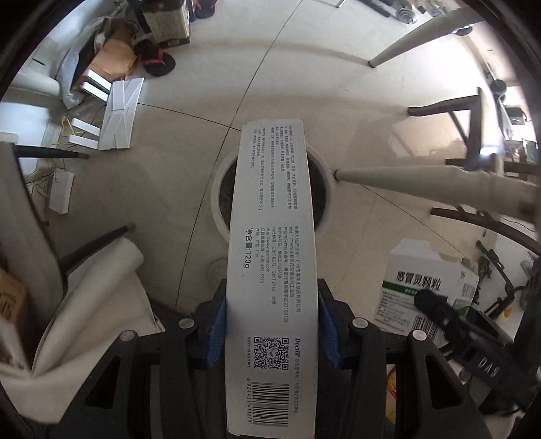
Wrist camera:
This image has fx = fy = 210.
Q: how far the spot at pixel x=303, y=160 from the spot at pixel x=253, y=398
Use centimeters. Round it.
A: Approximately 14 cm.
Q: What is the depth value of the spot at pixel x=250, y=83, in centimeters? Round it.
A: Approximately 52 cm.
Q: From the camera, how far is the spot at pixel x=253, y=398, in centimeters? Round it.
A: Approximately 8 cm.
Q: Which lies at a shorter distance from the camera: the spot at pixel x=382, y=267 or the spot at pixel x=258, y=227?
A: The spot at pixel x=258, y=227.
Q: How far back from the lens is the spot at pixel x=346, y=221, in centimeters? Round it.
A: Approximately 68 cm.
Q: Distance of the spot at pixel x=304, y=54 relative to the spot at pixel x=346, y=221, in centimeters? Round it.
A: Approximately 61 cm.
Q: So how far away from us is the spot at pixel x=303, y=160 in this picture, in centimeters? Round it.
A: Approximately 12 cm.
